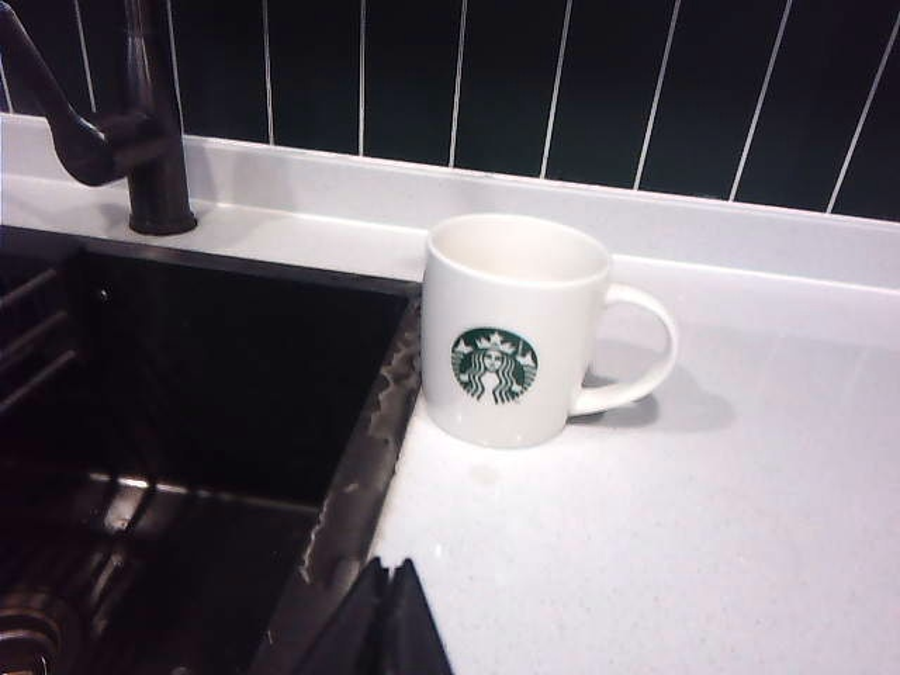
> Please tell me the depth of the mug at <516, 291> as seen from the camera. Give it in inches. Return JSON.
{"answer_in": 10.3}
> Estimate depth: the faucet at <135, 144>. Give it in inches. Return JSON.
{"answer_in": 17.7}
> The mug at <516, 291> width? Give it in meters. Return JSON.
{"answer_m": 0.120}
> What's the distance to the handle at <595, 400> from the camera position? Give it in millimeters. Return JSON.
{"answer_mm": 318}
